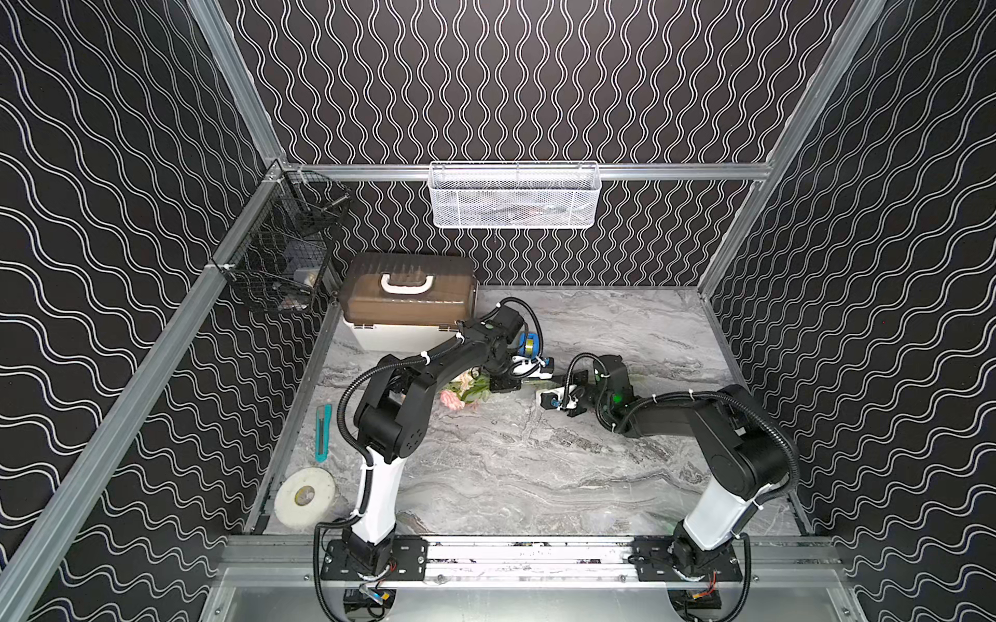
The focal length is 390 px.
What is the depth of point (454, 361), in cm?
62.7
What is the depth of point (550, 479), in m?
0.861
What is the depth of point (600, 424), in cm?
76.6
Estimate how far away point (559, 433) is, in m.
0.929
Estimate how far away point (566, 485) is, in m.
0.848
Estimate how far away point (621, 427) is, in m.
0.717
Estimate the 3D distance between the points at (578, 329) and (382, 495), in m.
0.712
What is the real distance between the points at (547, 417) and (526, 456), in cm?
11.1
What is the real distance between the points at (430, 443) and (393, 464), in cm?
35.0
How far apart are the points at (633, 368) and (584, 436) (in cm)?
24.8
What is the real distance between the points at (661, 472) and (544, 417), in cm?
28.7
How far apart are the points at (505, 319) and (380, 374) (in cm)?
31.4
